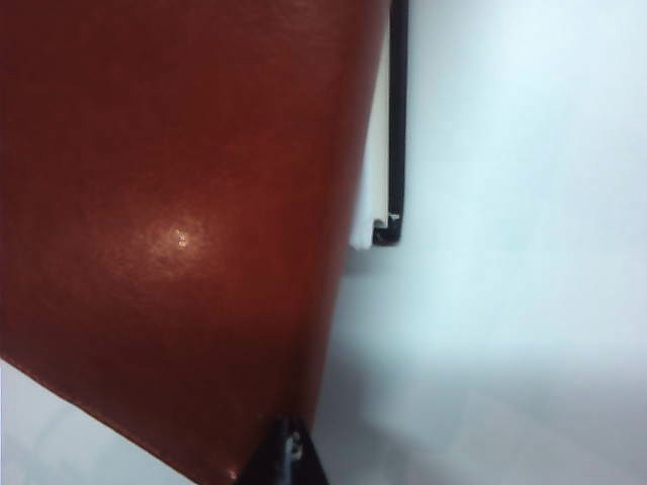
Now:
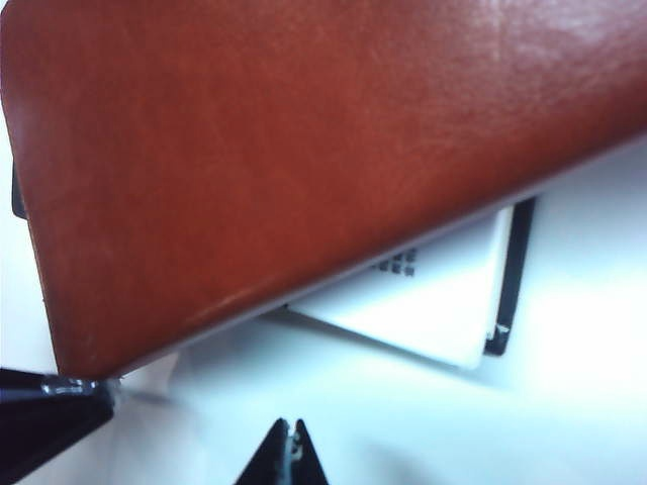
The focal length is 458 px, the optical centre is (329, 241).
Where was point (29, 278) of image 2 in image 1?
out of view
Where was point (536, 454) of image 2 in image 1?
[442, 327]
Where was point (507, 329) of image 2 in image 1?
[401, 217]
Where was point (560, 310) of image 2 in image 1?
[444, 191]
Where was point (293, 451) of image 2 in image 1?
on the gripper
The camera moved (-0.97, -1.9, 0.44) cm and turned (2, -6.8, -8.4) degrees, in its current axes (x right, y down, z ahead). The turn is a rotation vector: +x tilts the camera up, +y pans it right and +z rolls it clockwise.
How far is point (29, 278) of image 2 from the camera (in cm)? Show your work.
Match in image 1: out of view, so can't triangulate
Estimated depth ≈ 28.2 cm
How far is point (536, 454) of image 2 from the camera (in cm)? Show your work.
Match in image 1: (442, 327)
Lens distortion: small
Corrected for the turn = (442, 327) rotated by (-2, 6.8, 8.4) degrees = (487, 367)
Disparity in y = 367 − 454 = -87 px
Pixels from centre = 367 − 241 = 126 px
Depth = (focal length × move down − pixels from centre × move ahead) / disparity = (458 × (-1.9) − 126 × 0.44) / (-87) = (-870.2 − 55.44) / (-87) = -925.64 / (-87) = 10.6 cm
